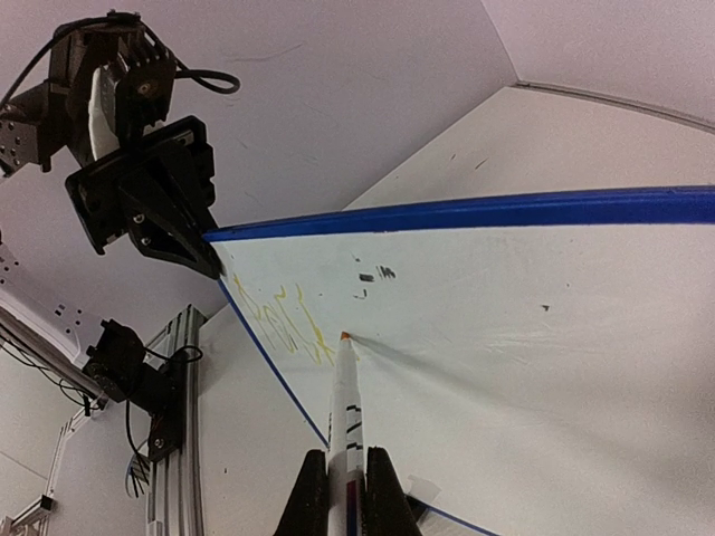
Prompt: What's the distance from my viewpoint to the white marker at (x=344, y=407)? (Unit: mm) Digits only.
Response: 117

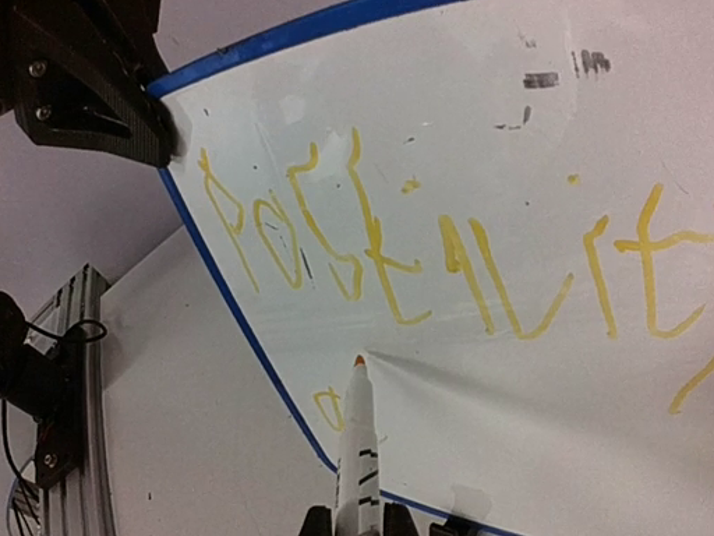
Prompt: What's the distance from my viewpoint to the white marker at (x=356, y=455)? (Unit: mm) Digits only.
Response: 112

